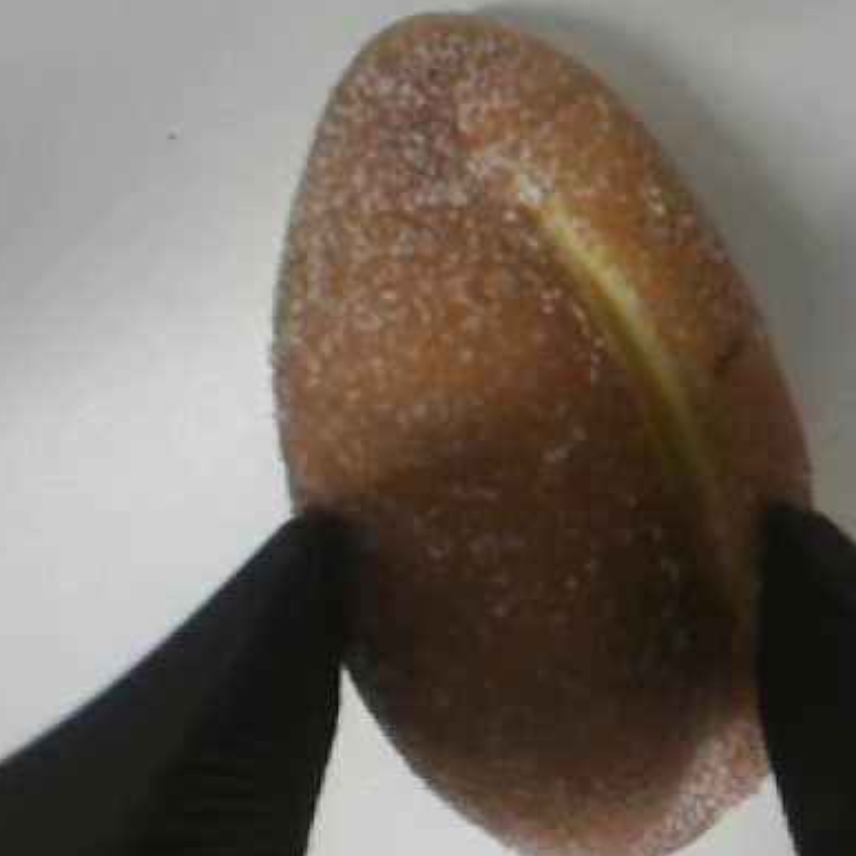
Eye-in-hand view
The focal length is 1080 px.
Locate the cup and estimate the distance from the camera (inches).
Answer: I don't see the cup anywhere in the frame.
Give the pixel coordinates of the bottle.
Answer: I can't see the bottle here.
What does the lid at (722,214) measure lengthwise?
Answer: This photo doesn't show any lid.
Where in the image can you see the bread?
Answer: (536,430)
